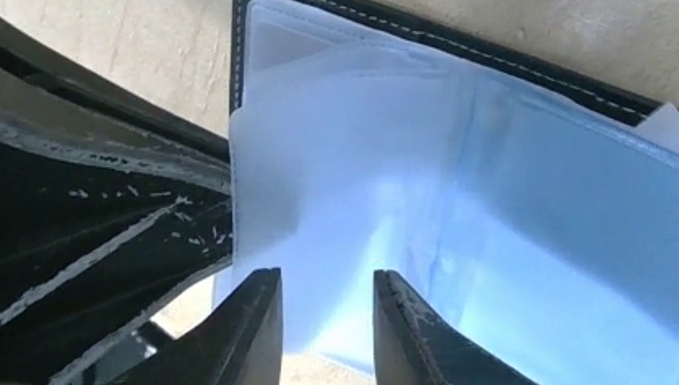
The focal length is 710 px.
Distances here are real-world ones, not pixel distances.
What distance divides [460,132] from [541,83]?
0.86 inches

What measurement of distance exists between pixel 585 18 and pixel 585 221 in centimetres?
4.2

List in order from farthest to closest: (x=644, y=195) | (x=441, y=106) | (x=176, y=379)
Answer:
(x=441, y=106) → (x=644, y=195) → (x=176, y=379)

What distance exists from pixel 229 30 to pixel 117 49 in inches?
2.38

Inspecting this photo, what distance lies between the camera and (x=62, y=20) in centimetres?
26.0

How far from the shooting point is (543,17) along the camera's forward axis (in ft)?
0.483

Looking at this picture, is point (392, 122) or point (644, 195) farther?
point (392, 122)

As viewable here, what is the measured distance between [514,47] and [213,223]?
76 millimetres

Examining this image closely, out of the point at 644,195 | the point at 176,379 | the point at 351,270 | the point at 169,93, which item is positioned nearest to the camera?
the point at 176,379

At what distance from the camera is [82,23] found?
9.95 inches

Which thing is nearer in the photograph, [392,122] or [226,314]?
[226,314]

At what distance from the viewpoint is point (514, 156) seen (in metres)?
0.155

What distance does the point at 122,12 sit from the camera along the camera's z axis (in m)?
0.235

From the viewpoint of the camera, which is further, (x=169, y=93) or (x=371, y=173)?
(x=169, y=93)

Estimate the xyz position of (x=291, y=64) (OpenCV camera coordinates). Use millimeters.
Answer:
(-12, -33, 181)

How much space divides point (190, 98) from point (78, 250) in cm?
10.6

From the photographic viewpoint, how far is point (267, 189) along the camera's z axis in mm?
153

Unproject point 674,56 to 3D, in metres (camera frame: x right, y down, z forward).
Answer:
(0.064, -0.026, 0.134)

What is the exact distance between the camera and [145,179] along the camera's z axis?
0.435 ft

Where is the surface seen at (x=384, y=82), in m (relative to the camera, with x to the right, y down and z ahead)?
(0.010, -0.025, 0.160)

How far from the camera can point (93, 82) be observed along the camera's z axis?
134 mm

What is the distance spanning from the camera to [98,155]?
11.9 centimetres
